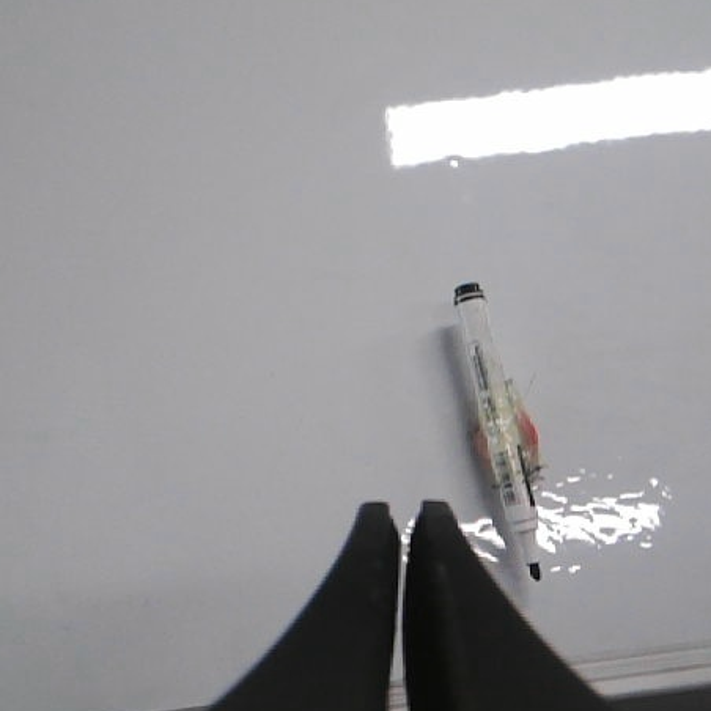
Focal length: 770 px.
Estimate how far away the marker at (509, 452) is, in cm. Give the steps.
Physical size ≈ 13.0 cm
Endpoints: (482, 290), (529, 569)
Size in the image = √((529 - 482)² + (569 - 290)²) = 283 px
Distance = focal length · physical size / size in the image = 770 · 13.0 / 283 = 35.4 cm
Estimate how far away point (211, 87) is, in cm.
41.6
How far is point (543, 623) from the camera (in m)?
0.356
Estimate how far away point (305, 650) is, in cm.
7.5
